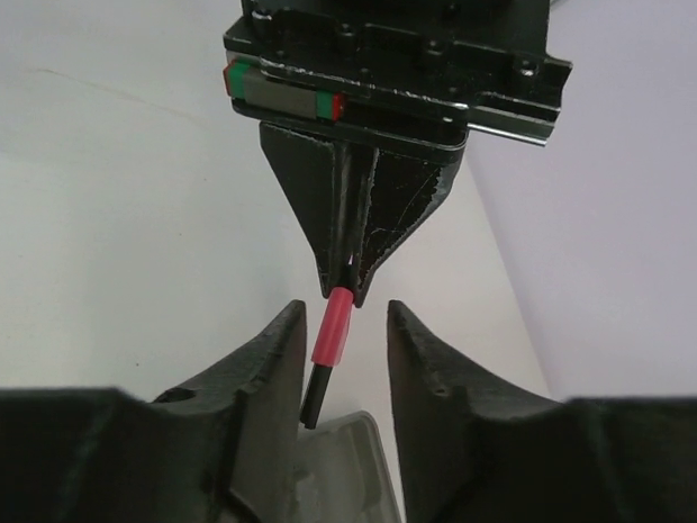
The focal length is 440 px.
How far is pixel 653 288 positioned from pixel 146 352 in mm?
606

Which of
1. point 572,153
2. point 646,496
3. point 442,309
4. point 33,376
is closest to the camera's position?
point 646,496

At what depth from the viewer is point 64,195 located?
0.238 m

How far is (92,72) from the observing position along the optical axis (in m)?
0.277

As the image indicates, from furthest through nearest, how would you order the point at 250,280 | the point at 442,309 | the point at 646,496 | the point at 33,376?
the point at 442,309
the point at 250,280
the point at 33,376
the point at 646,496

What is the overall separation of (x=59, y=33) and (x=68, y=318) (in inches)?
7.19

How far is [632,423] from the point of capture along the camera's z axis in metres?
0.033

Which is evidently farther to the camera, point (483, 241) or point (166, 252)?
point (483, 241)

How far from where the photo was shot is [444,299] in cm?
50.5

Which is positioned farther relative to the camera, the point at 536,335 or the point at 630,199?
the point at 536,335

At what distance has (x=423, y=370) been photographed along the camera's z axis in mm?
88

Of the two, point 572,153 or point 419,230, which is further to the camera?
point 572,153

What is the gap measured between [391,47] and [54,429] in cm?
9.7

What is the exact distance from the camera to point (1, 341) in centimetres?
19.5

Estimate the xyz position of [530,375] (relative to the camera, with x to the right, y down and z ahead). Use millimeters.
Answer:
(253, 158, 608)

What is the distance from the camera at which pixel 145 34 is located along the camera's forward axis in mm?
320

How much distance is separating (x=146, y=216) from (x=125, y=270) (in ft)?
0.130

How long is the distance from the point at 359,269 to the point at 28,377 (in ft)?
0.538

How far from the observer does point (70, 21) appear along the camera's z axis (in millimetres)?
279

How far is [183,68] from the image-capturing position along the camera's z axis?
0.336 metres

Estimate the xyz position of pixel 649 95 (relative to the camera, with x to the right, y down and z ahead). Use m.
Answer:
(0.405, -0.224, 0.582)

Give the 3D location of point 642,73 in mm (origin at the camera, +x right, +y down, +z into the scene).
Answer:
(400, -256, 588)

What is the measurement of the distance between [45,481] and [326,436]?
0.288m
